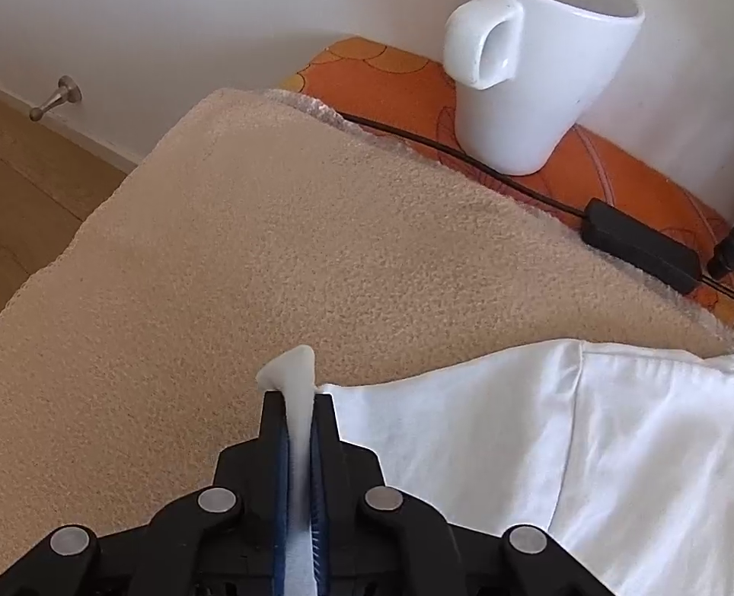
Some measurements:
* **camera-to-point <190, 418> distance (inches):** 5.5
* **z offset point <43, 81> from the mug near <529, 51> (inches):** 16.2
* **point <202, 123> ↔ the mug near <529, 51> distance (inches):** 5.9
